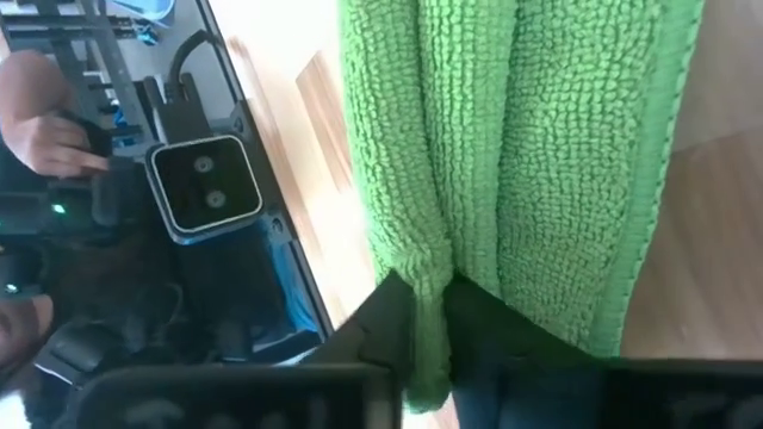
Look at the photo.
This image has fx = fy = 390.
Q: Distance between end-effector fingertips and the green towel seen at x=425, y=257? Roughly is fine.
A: About 2 centimeters
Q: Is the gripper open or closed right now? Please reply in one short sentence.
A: The gripper is closed, pinching some fabric.
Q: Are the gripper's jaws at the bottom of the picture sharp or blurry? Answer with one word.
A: Blurry
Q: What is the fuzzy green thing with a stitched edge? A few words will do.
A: A green terry towel
